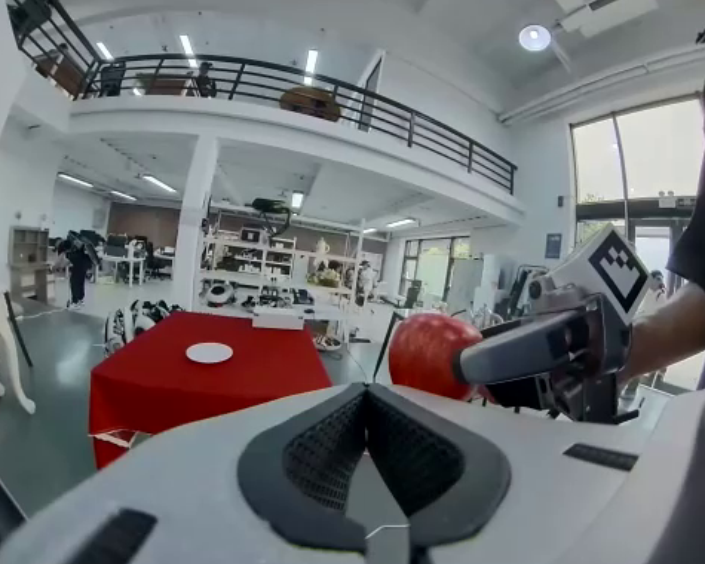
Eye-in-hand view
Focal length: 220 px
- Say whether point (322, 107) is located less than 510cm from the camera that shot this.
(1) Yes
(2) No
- 1
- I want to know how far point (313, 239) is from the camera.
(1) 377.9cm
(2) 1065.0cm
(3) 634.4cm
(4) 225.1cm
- 3
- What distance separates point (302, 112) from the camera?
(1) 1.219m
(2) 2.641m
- 2
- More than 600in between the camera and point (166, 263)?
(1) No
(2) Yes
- 1
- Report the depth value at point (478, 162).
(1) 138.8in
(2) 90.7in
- 1
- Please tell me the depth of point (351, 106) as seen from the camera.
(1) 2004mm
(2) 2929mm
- 2
